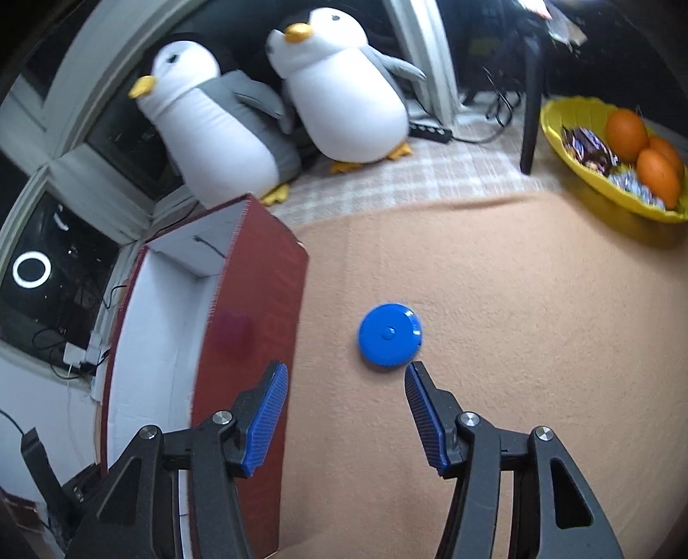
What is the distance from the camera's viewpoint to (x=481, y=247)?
0.211 metres

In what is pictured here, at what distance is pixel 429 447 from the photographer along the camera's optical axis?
0.249 feet

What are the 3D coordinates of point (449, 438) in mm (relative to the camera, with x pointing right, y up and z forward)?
(32, -43, 69)

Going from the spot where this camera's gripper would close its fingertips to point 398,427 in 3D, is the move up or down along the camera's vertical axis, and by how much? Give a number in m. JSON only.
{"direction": "down", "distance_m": 0.061}

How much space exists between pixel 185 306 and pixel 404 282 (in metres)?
0.287

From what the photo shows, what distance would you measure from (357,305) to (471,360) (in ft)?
0.354

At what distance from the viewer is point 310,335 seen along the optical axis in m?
0.240

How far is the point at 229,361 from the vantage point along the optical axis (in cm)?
16.1

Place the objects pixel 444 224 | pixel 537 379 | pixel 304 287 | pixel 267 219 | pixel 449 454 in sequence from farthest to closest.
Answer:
pixel 304 287 > pixel 444 224 > pixel 267 219 > pixel 537 379 > pixel 449 454

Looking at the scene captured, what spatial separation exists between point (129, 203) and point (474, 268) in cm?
72.7

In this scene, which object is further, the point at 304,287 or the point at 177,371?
the point at 177,371

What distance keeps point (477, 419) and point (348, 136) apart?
289mm

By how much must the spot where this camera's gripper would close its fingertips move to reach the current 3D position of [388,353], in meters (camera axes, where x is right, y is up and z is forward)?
(0.031, -0.005, 0.065)

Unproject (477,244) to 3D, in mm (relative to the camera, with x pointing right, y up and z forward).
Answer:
(118, 49, 214)

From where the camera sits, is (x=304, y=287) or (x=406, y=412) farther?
(x=304, y=287)

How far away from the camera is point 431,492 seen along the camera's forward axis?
0.151 m

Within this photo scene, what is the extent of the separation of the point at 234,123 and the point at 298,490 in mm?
391

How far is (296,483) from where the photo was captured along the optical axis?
0.187 meters

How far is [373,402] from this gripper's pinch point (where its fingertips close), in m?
0.083

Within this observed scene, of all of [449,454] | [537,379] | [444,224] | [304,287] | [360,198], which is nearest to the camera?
[449,454]

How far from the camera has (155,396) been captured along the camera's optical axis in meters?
0.252

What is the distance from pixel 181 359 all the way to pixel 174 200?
41.3 centimetres

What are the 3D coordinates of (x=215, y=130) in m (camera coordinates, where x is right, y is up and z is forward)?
(-0.155, 0.200, 0.240)

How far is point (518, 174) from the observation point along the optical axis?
8.78 inches

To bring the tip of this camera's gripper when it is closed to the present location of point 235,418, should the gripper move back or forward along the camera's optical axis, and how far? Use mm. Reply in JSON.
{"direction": "back", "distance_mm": 54}

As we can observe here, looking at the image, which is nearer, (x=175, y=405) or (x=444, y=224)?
(x=444, y=224)

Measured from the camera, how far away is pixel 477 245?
0.213 meters
